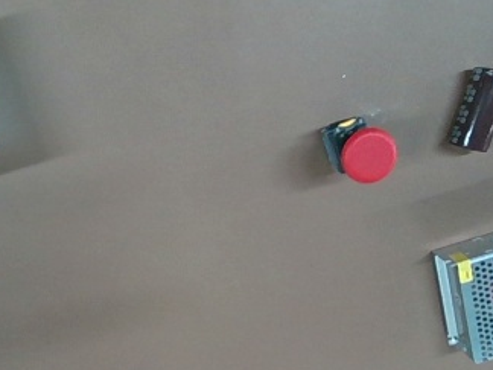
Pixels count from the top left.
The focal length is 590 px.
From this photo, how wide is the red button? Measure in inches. 1.5
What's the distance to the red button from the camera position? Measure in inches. 16.1
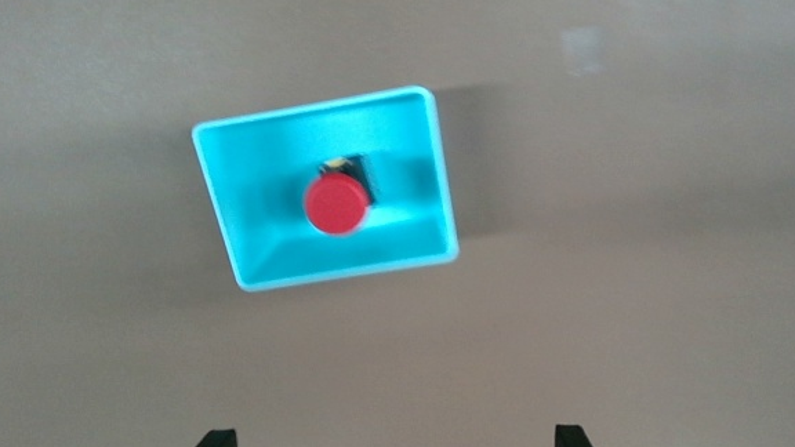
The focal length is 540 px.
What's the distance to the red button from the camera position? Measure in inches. 12.5
